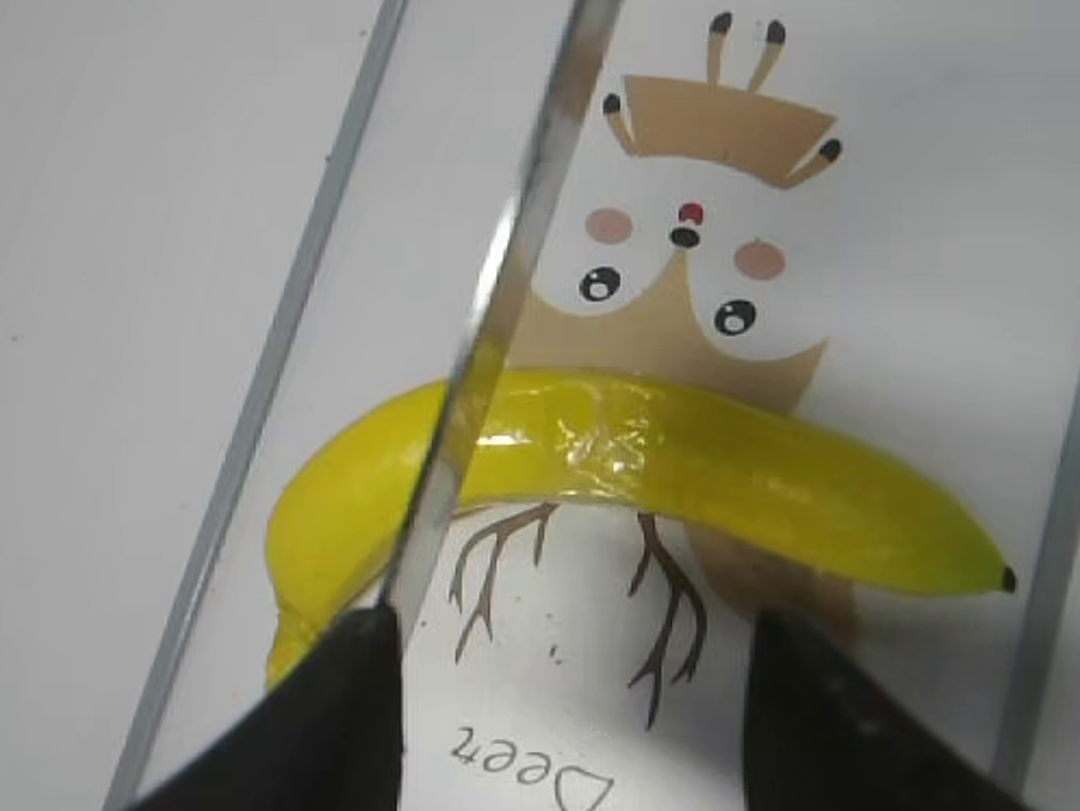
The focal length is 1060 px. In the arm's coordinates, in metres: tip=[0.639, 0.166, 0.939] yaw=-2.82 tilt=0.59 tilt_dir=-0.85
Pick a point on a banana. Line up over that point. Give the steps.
Banana: at (682, 452)
Going straight down, the gripper lands at: (714, 649)
Gap right in the picture ≈ -0.003 m
Gap up in the picture ≈ 0.046 m
Picture right, in the arm's axes = (cos(yaw), sin(yaw)) = (cos(-2.82), sin(-2.82)) = (-0.949, -0.316)
Picture up, in the arm's axes = (-sin(yaw), cos(yaw)) = (0.316, -0.949)
Move = gap right × picture right + gap up × picture up = -0.003 × (-0.949, -0.316) + 0.046 × (0.316, -0.949) = (0.017, -0.043) m
Goal = tip + move = (0.639, 0.166) + (0.017, -0.043) = (0.656, 0.123) m
Distance to move = √(0.017² + (-0.043)²) = 0.046 m
Lined up before moving (within 0.02 m)? 0.046 ≥ 0.02, so no
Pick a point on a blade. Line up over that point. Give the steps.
Blade: at (528, 213)
Going straight down, the gripper lands at: (714, 649)
Gap right in the picture ≈ -0.048 m
Gap up in the picture ≈ 0.117 m
Picture right, in the arm's axes = (cos(yaw), sin(yaw)) = (cos(-2.82), sin(-2.82)) = (-0.949, -0.316)
Picture up, in the arm's axes = (-sin(yaw), cos(yaw)) = (0.316, -0.949)
Move = gap right × picture right + gap up × picture up = -0.048 × (-0.949, -0.316) + 0.117 × (0.316, -0.949) = (0.083, -0.096) m
Goal = tip + move = (0.639, 0.166) + (0.083, -0.096) = (0.722, 0.070) m
Distance to move = √(0.083² + (-0.096)²) = 0.127 m
Lined up before moving (within 0.02 m)? 0.127 ≥ 0.02, so no
